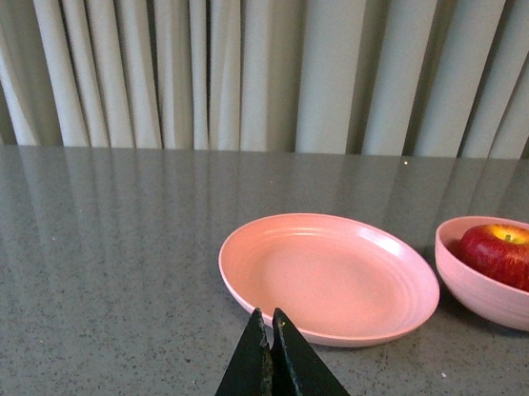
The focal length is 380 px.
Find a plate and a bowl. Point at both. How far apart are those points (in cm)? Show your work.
Plate: at (354, 287), depth ≈ 35.6 cm
Bowl: at (502, 304), depth ≈ 28.3 cm
Difference across the image ≈ 8.8 cm
Depth difference = 35.6 − 28.3 = 7.3 cm
Straight-line distance = √(difference across the image² + depth difference²) = √(8.8² + 7.3²) = 11.4 cm
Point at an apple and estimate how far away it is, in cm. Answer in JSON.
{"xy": [496, 249], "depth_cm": 31.6}
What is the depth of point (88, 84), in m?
0.667
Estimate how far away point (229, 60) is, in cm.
64.1
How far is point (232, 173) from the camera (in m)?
0.626
